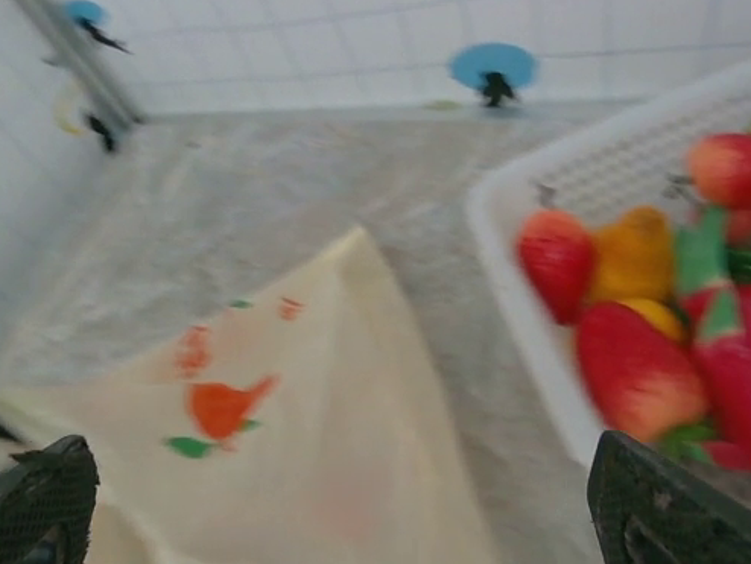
How far in front of the end effector tip, along its axis, is the bag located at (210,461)? 12.0 cm.
Should the hand be moved left or right to match up with the bag? The bag? left.
